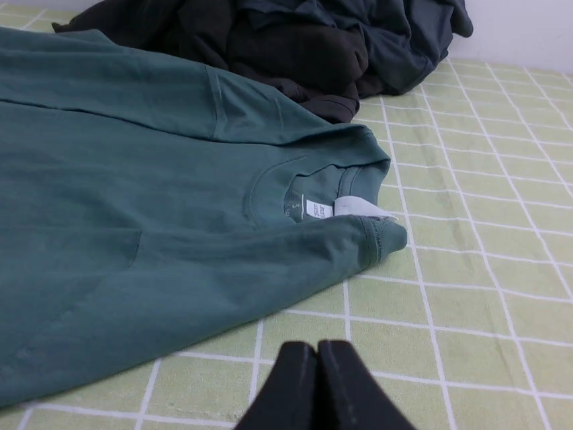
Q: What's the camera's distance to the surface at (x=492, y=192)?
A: 0.516 m
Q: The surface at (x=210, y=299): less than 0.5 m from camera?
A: yes
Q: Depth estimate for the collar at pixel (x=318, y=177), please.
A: 0.463 m
